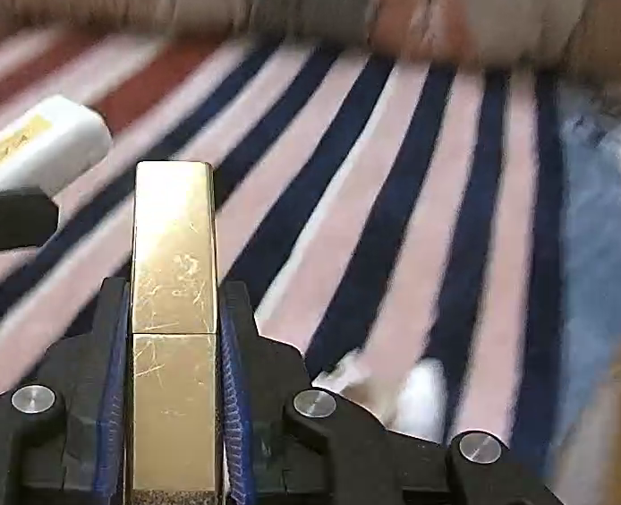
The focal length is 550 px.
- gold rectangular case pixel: (173,353)
